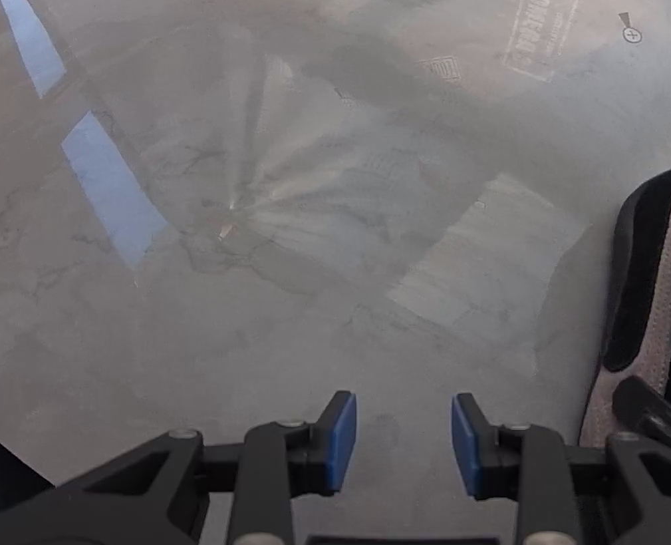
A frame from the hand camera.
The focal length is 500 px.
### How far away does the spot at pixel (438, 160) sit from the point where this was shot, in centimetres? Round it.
24 cm

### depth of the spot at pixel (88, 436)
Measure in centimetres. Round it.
17 cm

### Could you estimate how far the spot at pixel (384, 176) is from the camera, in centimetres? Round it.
23 cm

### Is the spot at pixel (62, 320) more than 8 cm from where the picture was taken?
yes

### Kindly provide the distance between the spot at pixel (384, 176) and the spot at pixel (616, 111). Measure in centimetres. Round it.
19 cm

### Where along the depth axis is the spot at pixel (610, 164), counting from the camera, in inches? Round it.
11 in

